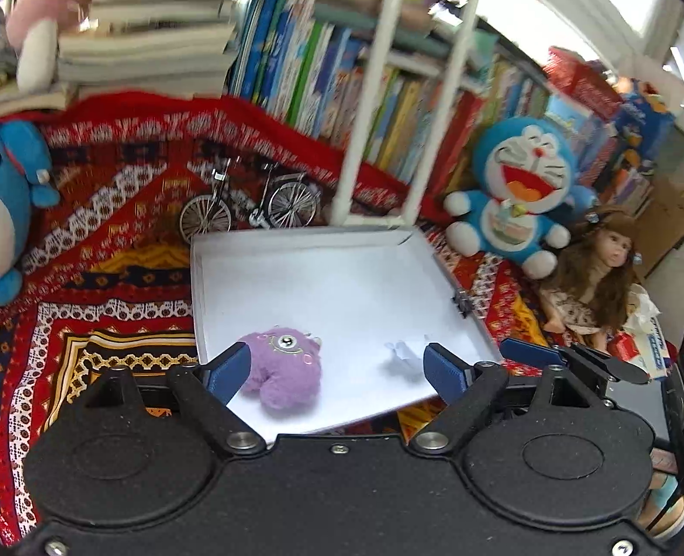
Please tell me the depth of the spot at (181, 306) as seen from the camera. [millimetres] 301 millimetres
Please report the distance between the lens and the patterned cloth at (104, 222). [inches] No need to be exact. 12 inches
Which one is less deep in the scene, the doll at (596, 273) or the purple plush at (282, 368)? the purple plush
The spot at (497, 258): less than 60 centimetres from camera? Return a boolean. true
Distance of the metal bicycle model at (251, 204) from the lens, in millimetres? 389 millimetres
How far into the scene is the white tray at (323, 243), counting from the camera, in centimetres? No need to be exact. 41 centimetres
